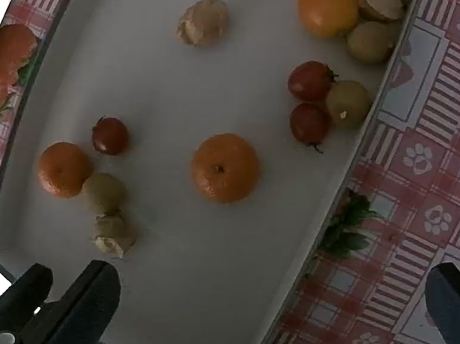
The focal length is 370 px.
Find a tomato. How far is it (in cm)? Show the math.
Position in the image: (311, 79)
Opposite edges: (299, 99), (321, 63)
Apparent size = √((321 − 299)² + (99 − 63)²) = 42 px
Actual size ≈ 2.3 cm
Distance from the camera = focal length × actual size / apparent size = 370 × 2.3 / 42 = 20.3 cm
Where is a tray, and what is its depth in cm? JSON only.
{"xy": [208, 276], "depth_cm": 22.1}
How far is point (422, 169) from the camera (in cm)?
21.0
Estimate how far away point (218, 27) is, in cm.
19.9
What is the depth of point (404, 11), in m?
0.198
